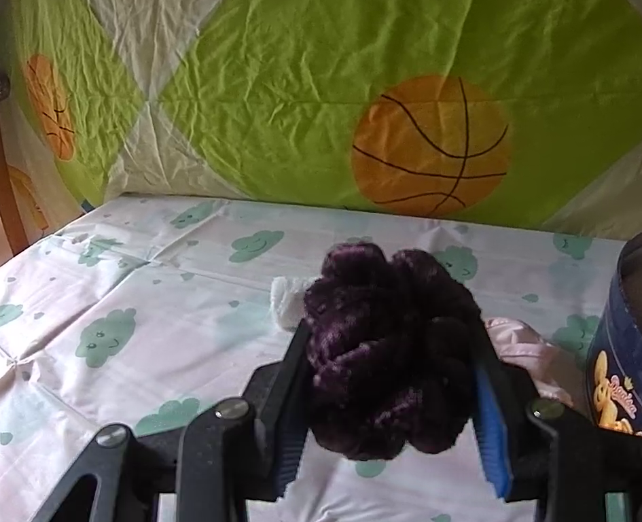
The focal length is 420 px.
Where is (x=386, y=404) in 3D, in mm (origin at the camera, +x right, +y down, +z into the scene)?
(14, 33, 89)

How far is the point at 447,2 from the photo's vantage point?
0.27 metres

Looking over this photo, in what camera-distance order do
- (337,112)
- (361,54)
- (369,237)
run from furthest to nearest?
(369,237), (337,112), (361,54)

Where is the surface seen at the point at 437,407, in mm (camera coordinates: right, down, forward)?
(25, 33, 86)

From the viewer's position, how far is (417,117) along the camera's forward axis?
0.34 m

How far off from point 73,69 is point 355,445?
58.4cm

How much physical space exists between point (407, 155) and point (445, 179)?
4.2cm

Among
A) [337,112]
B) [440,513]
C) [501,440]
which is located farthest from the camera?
[337,112]

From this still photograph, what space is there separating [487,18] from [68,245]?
494mm

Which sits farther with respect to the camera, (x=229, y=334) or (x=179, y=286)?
(x=179, y=286)

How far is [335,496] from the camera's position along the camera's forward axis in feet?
0.57

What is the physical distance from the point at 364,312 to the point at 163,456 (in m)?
0.06

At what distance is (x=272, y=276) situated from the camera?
1.158 feet

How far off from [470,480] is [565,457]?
0.13 metres

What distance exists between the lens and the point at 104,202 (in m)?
0.58

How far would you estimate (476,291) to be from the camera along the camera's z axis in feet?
1.00

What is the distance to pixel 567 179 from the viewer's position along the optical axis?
32.9cm

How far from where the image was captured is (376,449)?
8.9cm

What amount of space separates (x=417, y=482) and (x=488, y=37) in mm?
314

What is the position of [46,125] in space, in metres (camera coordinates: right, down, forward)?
(-0.446, -0.196, 0.530)

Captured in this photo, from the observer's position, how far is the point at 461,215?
39.4 cm
